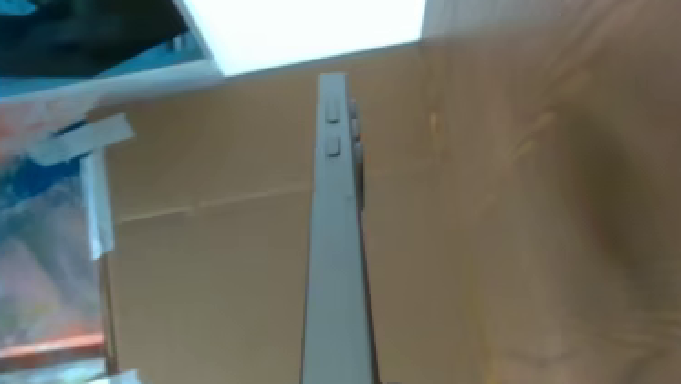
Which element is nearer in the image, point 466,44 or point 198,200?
point 466,44

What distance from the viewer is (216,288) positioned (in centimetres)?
94.9

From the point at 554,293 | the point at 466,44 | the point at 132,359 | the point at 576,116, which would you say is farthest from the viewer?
the point at 132,359

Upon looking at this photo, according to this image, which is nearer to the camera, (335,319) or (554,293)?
(335,319)

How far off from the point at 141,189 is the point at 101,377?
31.7 centimetres

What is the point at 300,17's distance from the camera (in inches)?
36.39

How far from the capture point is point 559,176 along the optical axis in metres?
0.474

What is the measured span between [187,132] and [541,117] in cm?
66.7

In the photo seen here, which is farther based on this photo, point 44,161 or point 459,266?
point 44,161

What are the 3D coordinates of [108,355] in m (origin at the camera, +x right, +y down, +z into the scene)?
(-0.380, 0.268, 0.943)

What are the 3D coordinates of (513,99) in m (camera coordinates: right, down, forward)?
(0.161, -0.085, 0.561)

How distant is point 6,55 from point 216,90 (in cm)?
40.1

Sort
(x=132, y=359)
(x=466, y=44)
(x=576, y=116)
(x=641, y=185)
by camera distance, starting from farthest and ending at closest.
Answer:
(x=132, y=359)
(x=466, y=44)
(x=576, y=116)
(x=641, y=185)

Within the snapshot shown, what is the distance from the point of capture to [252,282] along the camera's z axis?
0.947 meters

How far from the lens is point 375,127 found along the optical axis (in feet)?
3.273

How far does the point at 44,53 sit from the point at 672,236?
3.512 ft

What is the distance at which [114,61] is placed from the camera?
105.1 centimetres

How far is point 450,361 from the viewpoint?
0.913 meters

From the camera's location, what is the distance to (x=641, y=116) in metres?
0.335

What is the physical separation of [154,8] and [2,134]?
361 mm

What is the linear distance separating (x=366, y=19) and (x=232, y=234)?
40.5cm

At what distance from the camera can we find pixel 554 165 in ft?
1.590

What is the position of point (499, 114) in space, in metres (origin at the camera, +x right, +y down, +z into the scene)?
(0.163, -0.079, 0.618)
